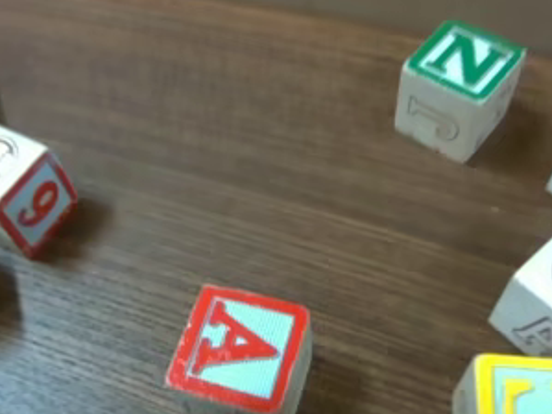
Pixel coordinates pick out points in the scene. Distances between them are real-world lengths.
### how far pixel (492, 394) from pixel (120, 305)
Round it.
around 4in

### Tell which is farther away: pixel (468, 185) or pixel (48, 385).
pixel (468, 185)

### How far does the camera sit from pixel (39, 102)? Round it.
around 10in

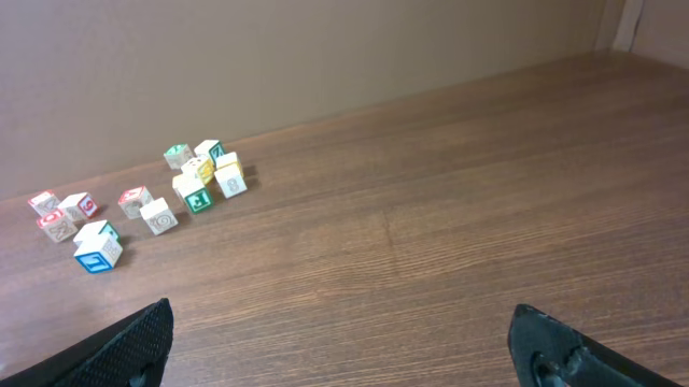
### how far pixel (650, 59) from pixel (321, 271)
Round it.
around 24in

### Tell which is farther away: pixel (140, 196) or pixel (369, 242).
pixel (140, 196)

### How far does the camera sit from pixel (675, 126)? Round it.
around 15in

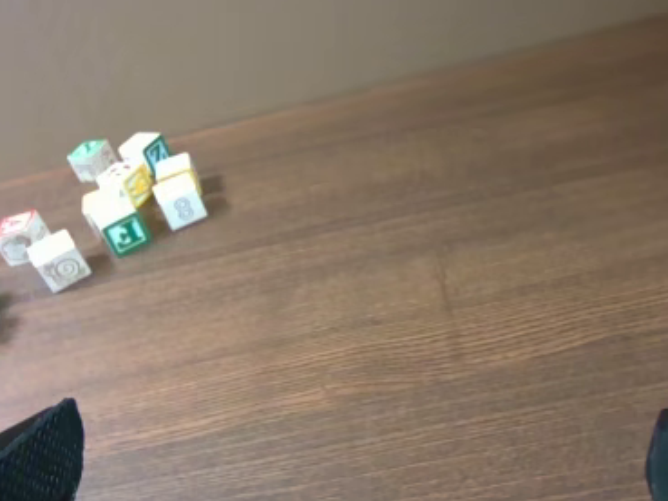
### how far pixel (113, 109) from pixel (428, 136)
Round it.
around 13in

### Tell which is farther away: pixel (257, 37) or pixel (324, 393).
pixel (257, 37)

### How far does the camera sit from pixel (113, 109)? Round it.
around 24in

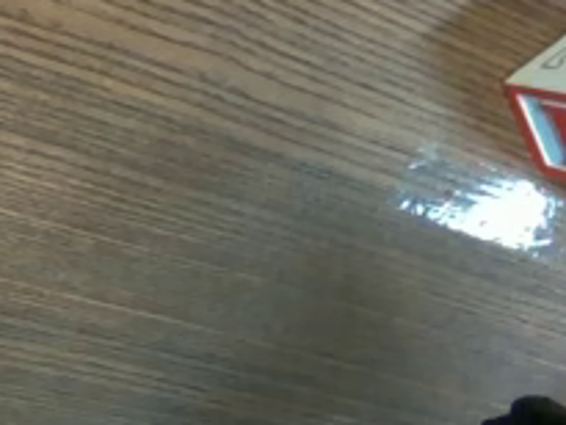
### how far pixel (429, 81) from pixel (216, 340)
Round it.
around 3in

### Tell which is farther away: pixel (34, 31) or pixel (352, 97).
pixel (352, 97)

### How far does the camera sit from pixel (426, 48)? Round it.
around 9in

